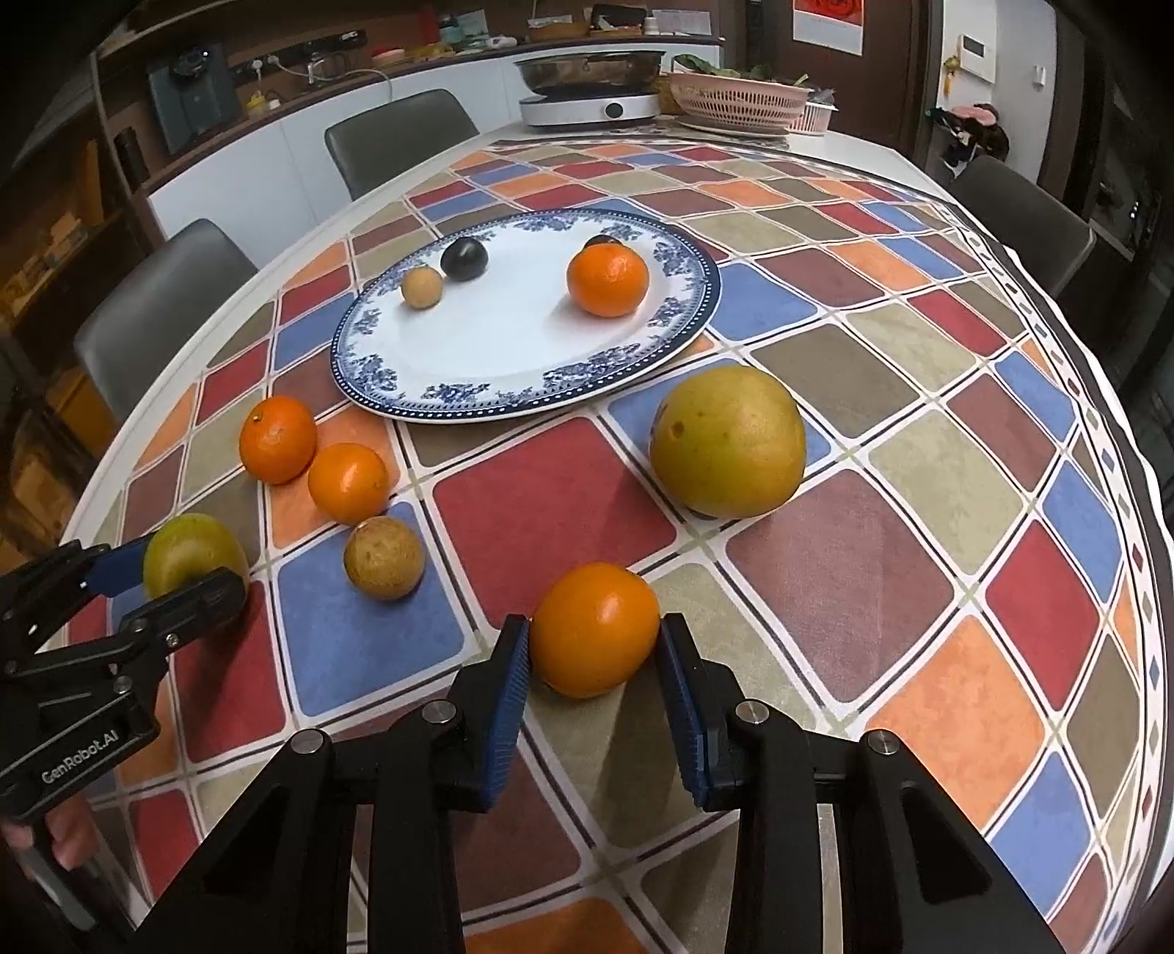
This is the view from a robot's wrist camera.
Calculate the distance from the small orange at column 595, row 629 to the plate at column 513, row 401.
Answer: Around 10.0 cm.
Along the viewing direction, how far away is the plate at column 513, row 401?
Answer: Around 16.9 cm.
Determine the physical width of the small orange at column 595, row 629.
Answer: Around 3.1 cm.
